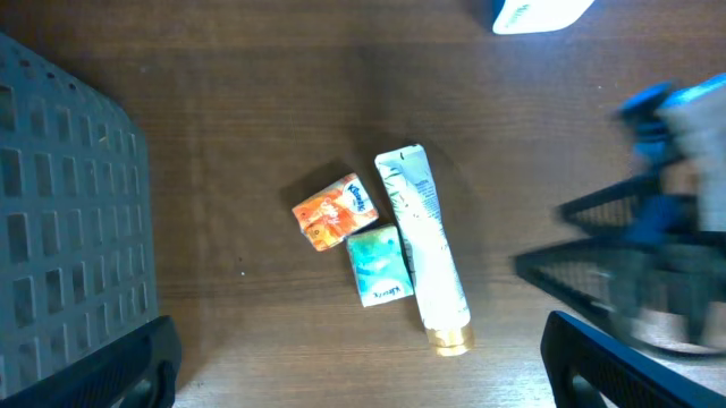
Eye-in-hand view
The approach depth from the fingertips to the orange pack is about 261mm.
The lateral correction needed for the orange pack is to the left.
